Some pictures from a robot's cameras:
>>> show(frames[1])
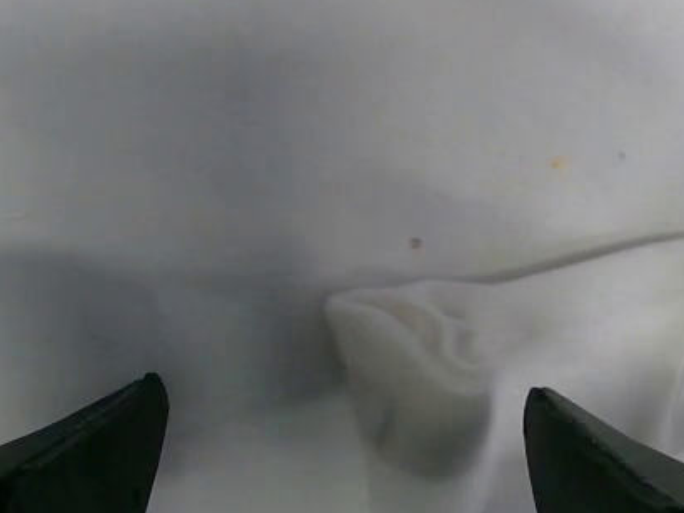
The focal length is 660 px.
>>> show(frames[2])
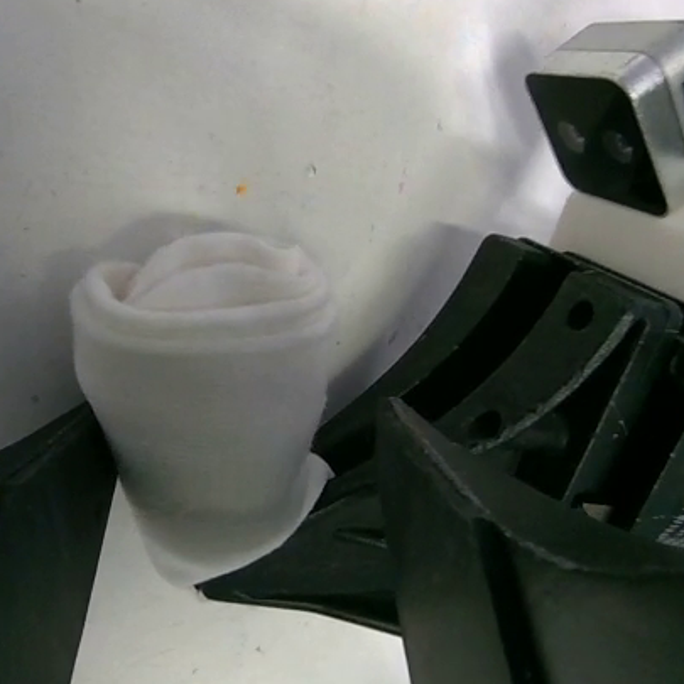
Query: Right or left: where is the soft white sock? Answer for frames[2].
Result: left
